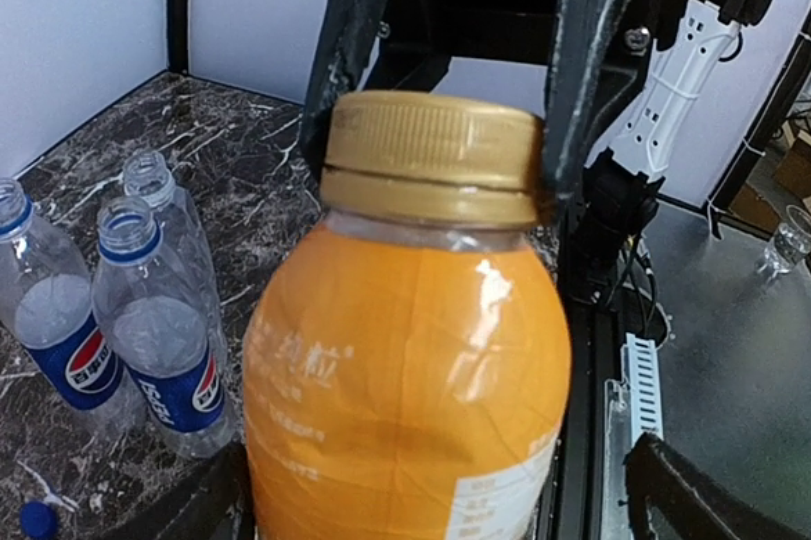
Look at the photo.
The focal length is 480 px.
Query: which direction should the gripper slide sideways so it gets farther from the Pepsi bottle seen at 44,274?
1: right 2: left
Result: 1: right
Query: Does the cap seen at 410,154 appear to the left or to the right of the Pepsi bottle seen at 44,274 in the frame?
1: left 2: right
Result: 2: right
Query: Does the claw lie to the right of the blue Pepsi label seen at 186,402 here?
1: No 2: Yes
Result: 2: Yes
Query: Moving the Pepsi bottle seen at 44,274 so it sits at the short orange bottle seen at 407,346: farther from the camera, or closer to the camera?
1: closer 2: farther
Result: 1: closer
